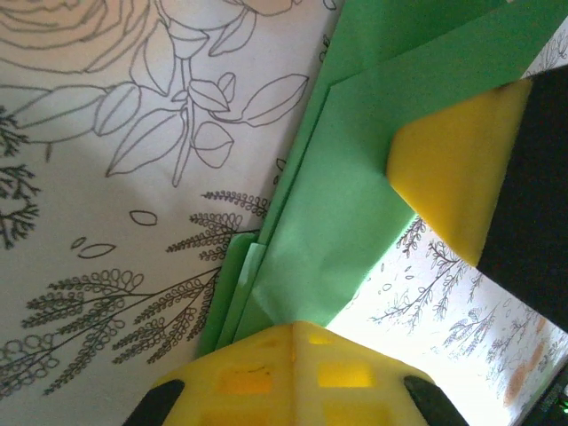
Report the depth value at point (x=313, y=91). about 0.084 m
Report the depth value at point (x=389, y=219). about 0.106 m
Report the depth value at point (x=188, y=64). about 0.067 m
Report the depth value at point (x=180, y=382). about 0.063 m
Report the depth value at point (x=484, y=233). about 0.066 m
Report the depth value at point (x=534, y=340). about 0.276 m
